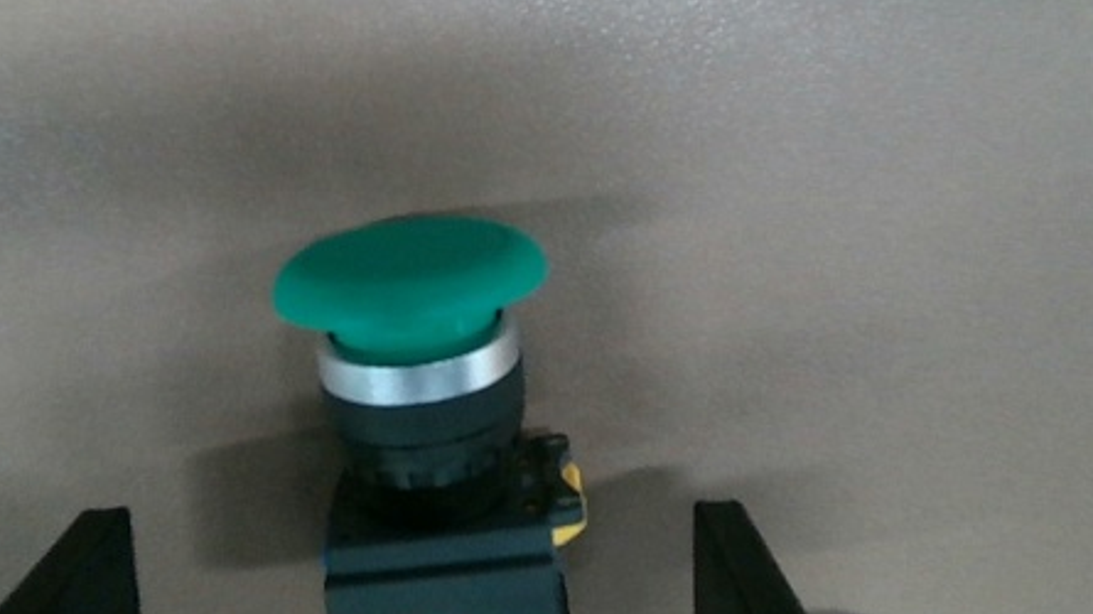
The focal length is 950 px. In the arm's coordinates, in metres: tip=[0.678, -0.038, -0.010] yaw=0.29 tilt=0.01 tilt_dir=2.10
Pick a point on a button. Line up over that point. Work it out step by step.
Button: pixel (413, 320)
Spot straight below the gripper: (414, 521)
Offset right in the picture ≈ 0.002 m
Offset up in the picture ≈ 0.043 m
Picture right, in the arm's axes = (cos(yaw), sin(yaw)) = (cos(0.29), sin(0.29)) = (0.958, 0.286)
Picture up, in the arm's axes = (-sin(yaw), cos(yaw)) = (-0.286, 0.958)
Move = offset right × picture right + offset up × picture up = 0.002 × (0.958, 0.286) + 0.043 × (-0.286, 0.958) = (-0.010, 0.042) m
New position = tip + move = (0.678, -0.038) + (-0.010, 0.042) = (0.668, 0.004) m
Distance to move = √((-0.010)² + 0.042²) = 0.043 m
Lined up before the move (within 0.02 m)? 0.043 ≥ 0.02, so no
